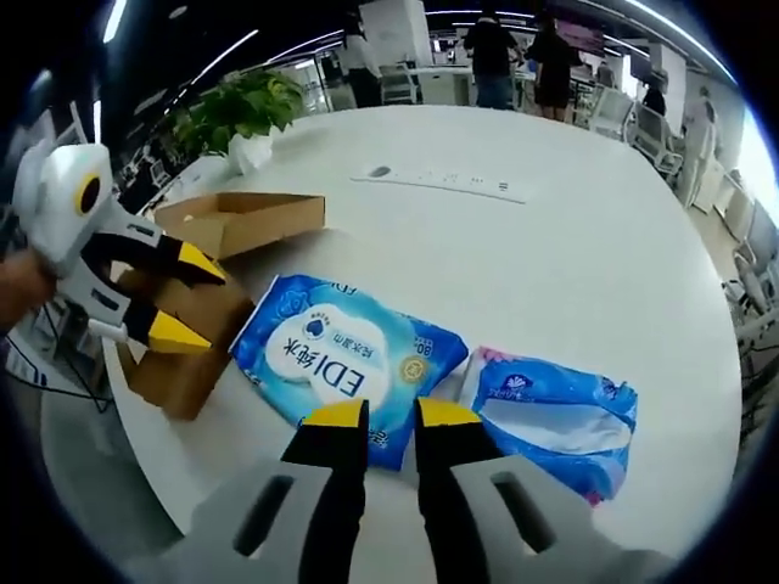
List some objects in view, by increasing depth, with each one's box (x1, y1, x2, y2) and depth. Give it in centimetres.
blue wet wipes pack: [460, 348, 638, 505]; 9.7 cm
blue wet wipes pack: [230, 275, 467, 470]; 18.9 cm
white power strip: [352, 165, 528, 204]; 33.6 cm
brown cardboard box: [155, 192, 325, 259]; 38.3 cm
green potted plant: [173, 69, 303, 172]; 44.3 cm
white office chair: [380, 64, 417, 105]; 234.3 cm

